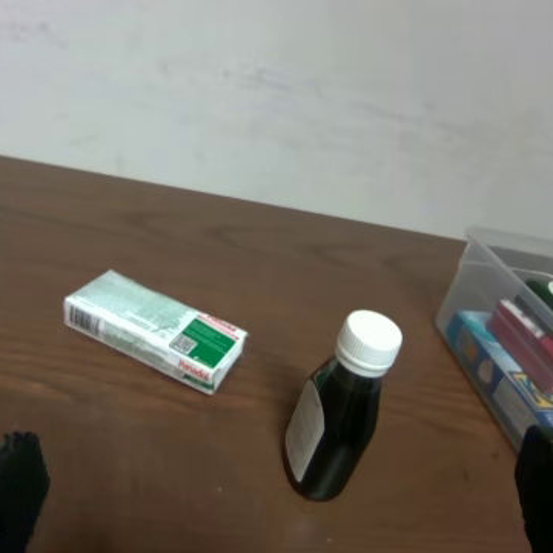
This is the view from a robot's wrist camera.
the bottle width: 0.042 m
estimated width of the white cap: 0.030 m
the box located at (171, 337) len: 0.121 m
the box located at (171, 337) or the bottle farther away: the box
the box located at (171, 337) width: 0.049 m
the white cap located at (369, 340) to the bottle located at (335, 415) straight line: 0.047 m
